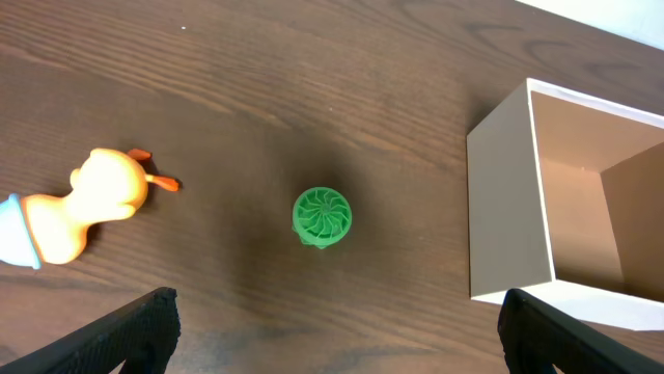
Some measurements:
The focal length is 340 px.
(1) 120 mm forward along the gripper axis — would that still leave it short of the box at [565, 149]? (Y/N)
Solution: Y
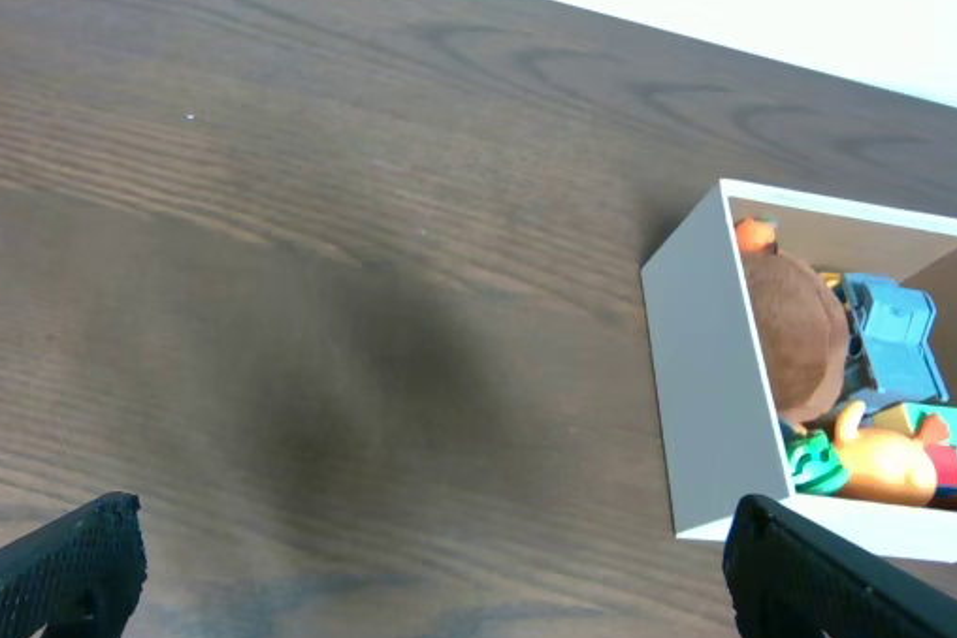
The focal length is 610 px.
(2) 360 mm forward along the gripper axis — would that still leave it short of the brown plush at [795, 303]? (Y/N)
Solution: N
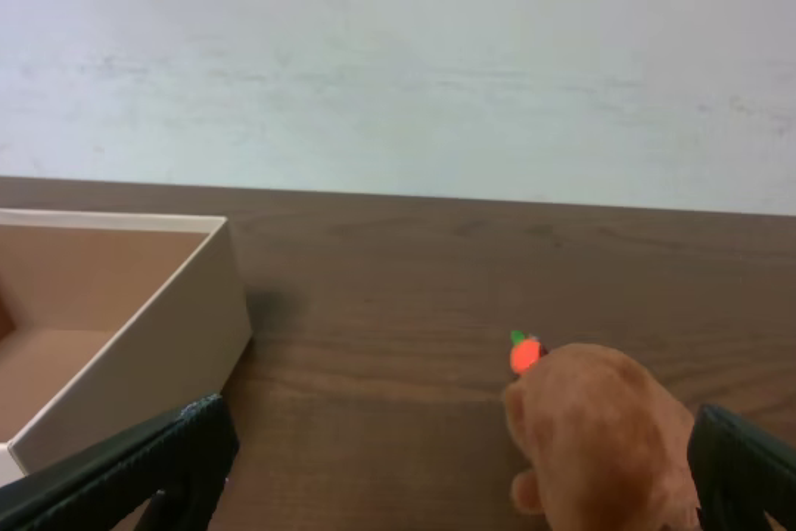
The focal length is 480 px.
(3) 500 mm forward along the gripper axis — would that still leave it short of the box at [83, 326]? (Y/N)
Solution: N
